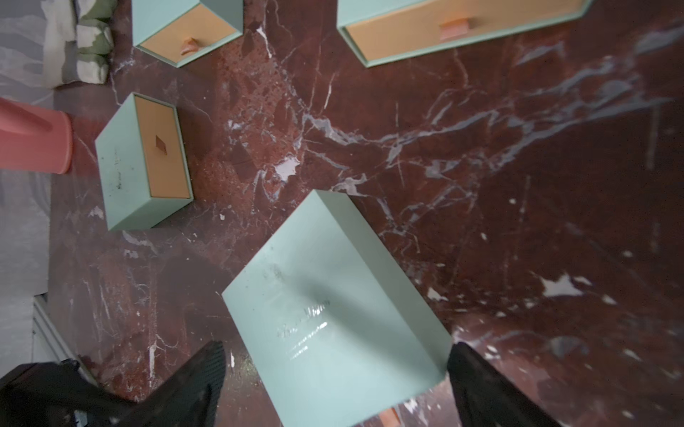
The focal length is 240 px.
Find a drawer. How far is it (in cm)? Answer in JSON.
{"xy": [165, 162], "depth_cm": 21.1}
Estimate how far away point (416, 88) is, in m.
0.13
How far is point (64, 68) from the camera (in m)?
0.36
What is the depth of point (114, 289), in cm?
31.5
